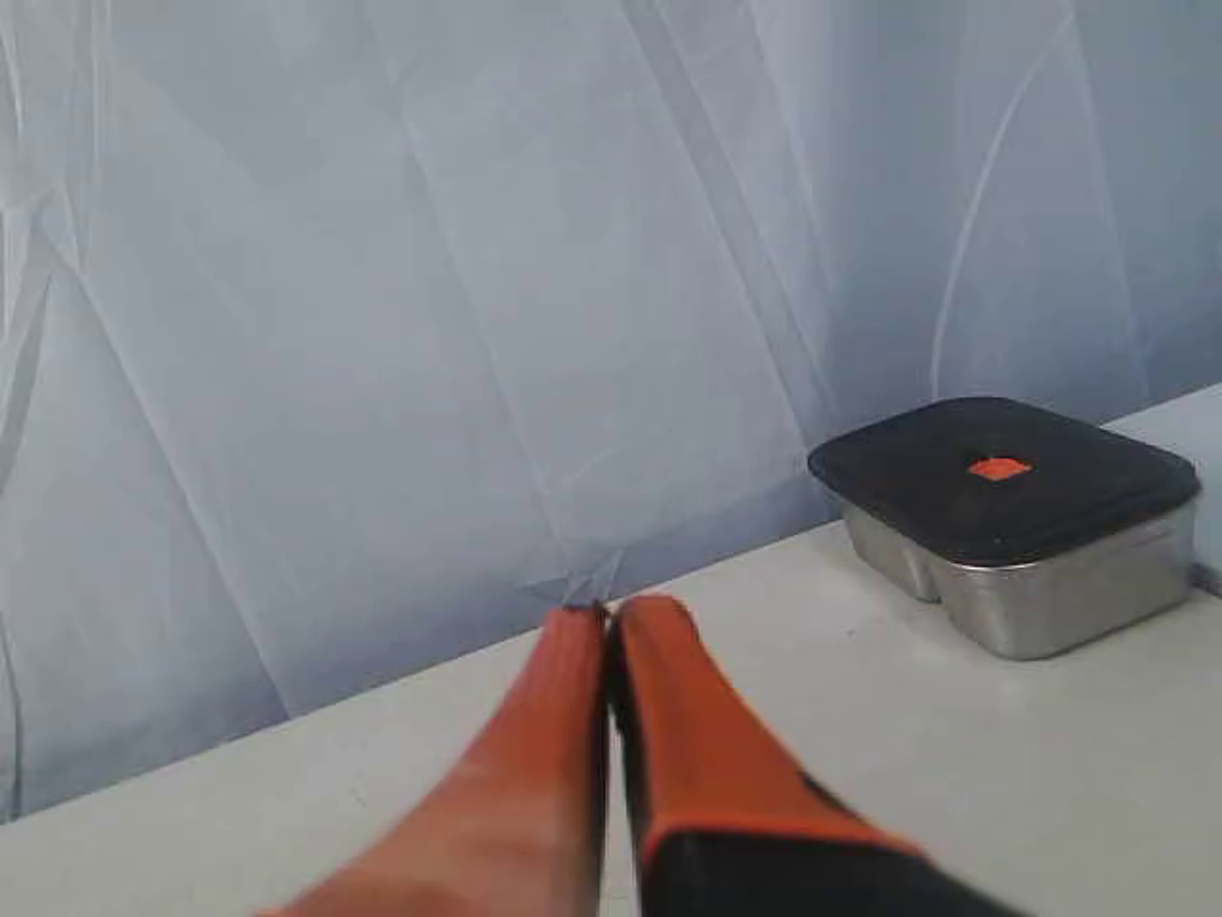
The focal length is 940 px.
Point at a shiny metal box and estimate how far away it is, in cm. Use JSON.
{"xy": [1011, 545], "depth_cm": 46.5}
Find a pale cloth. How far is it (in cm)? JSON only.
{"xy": [382, 289], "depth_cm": 67.9}
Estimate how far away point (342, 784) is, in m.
0.564
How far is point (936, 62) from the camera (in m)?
0.685
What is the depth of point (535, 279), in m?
0.690
